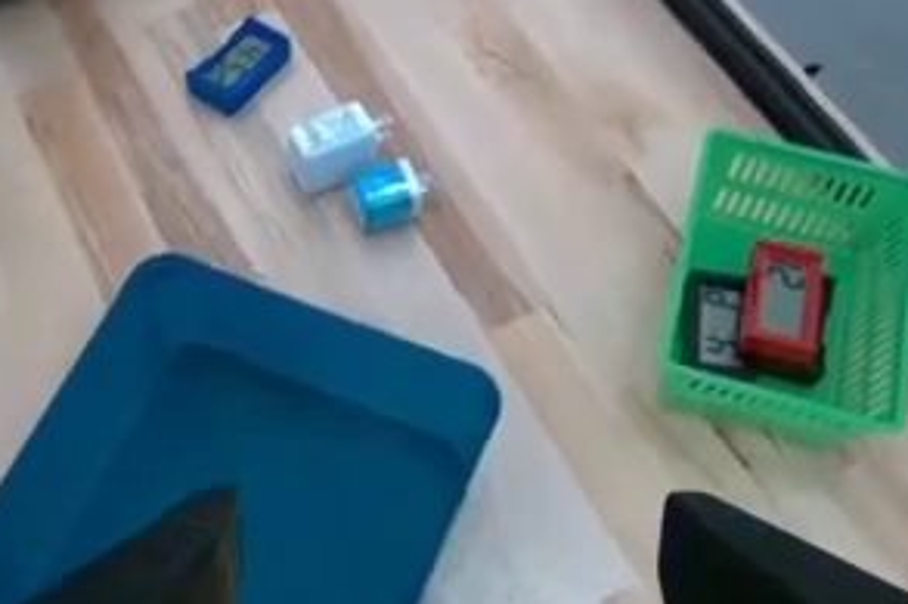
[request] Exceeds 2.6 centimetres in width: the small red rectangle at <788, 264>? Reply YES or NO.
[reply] YES
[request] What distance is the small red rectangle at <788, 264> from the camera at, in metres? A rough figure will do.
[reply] 0.52 metres, roughly.
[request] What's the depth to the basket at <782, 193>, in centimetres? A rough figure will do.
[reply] About 55 centimetres from the camera.
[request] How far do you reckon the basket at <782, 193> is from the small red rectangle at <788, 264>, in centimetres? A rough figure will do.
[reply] Roughly 5 centimetres in a straight line.
